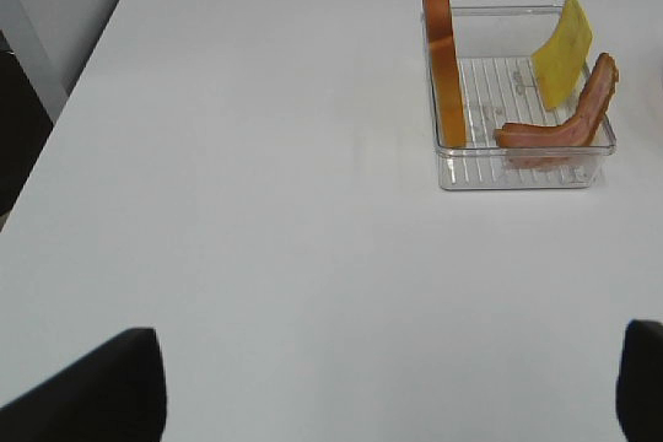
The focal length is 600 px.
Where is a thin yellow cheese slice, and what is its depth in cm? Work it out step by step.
Pixel: (558, 62)
Endpoints: (542, 100), (579, 2)
Span in the image = √((579 − 542)² + (100 − 2)²) = 105 px
Actual span ≈ 8.7 cm
Distance = focal length × actual span ÷ span in the image = 600 × 8.7 ÷ 105 = 49.7 cm
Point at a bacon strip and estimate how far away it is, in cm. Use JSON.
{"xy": [577, 133], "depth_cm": 49.7}
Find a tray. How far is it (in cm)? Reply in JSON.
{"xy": [497, 38], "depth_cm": 58.2}
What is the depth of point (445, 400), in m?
0.37
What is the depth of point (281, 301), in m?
0.41
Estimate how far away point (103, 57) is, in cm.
58.9
